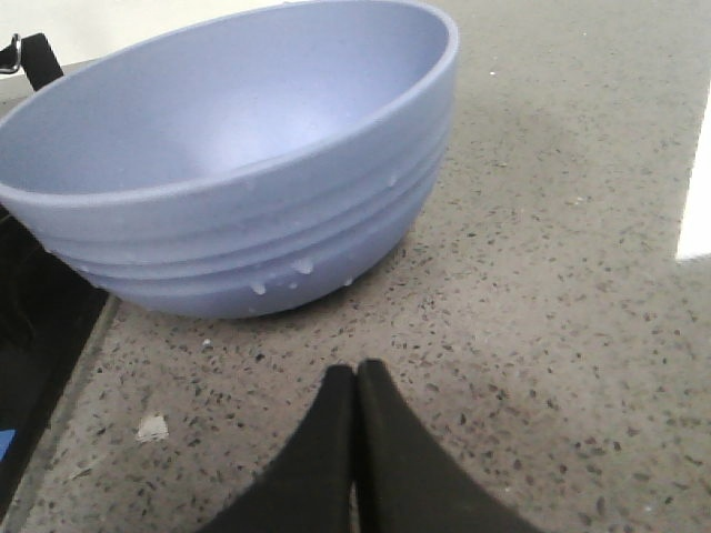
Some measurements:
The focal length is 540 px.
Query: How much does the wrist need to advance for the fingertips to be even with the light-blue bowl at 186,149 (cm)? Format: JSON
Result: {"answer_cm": 14.5}
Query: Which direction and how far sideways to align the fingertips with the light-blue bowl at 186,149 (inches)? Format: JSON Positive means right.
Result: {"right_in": -3.0}
